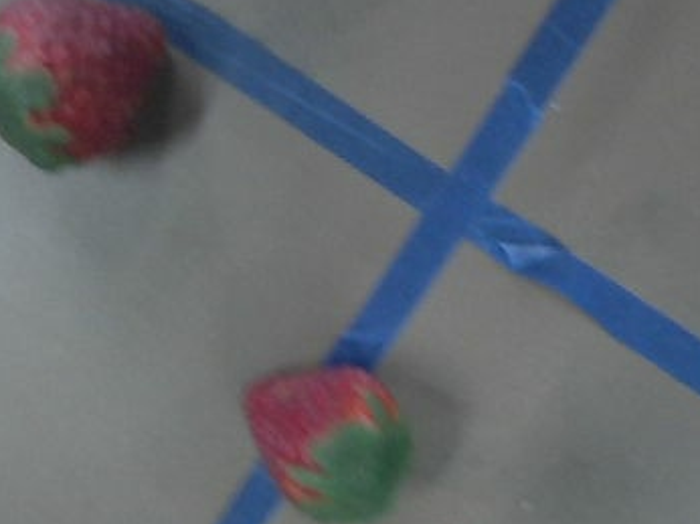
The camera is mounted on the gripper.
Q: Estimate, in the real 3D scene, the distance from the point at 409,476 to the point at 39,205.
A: Around 3.9 inches.
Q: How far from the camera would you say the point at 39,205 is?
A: Around 8.0 inches.
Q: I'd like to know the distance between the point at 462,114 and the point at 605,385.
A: Around 2.6 inches.
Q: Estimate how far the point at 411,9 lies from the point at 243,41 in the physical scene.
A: Around 1.4 inches.
